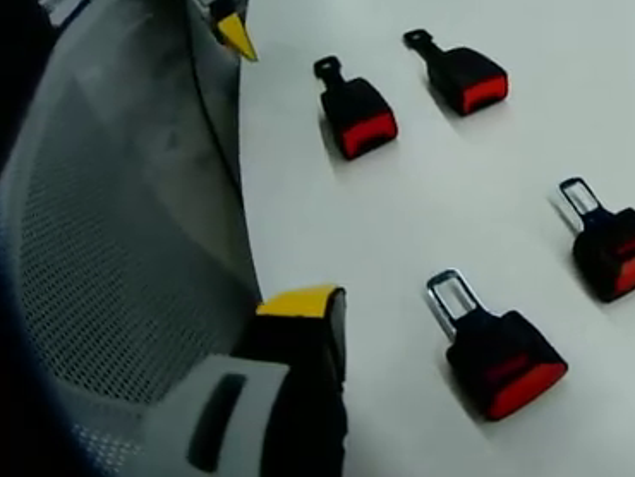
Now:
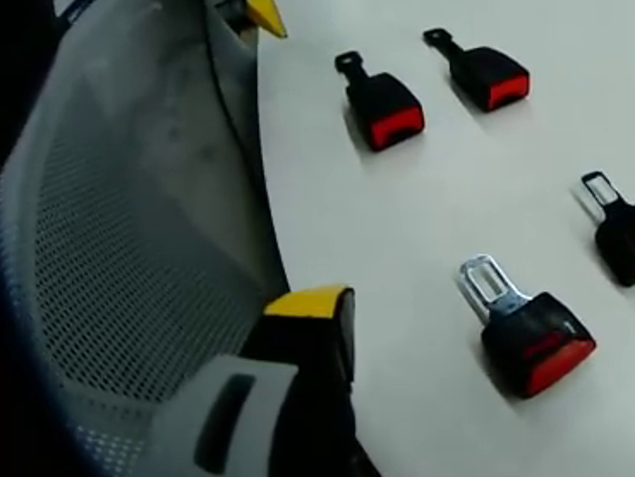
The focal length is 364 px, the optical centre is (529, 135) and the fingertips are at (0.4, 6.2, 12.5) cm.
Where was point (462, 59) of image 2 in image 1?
[440, 60]
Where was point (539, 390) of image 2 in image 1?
[506, 413]
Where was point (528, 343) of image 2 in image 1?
[494, 364]
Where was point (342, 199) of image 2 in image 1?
[314, 210]
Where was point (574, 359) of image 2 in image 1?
[542, 382]
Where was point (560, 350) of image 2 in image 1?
[527, 373]
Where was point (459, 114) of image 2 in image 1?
[435, 118]
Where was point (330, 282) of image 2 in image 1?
[319, 282]
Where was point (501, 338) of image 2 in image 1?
[467, 359]
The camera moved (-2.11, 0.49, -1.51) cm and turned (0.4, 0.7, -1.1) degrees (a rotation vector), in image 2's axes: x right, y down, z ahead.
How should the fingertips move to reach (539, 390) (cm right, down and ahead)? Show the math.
Match in image 1: (506, 413)
Lens distortion: too large to triangulate
Estimated depth ≈ 15.9 cm
Right of the camera ≈ 0.6 cm
Down from the camera ≈ 13.6 cm
Offset = (right, down, depth) - fingertips = (0.6, 13.6, 15.9) - (0.4, 6.2, 12.5) = (0.2, 7.4, 3.4) cm
Is that point where the fingertips would close? no
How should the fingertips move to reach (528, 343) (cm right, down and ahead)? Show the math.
Match in image 1: (494, 364)
Lens distortion: too large to triangulate
Estimated depth ≈ 16.4 cm
Right of the camera ≈ 0.0 cm
Down from the camera ≈ 10.6 cm
Offset = (right, down, depth) - fingertips = (0.0, 10.6, 16.4) - (0.4, 6.2, 12.5) = (-0.4, 4.4, 3.9) cm
Is that point where the fingertips would close? no
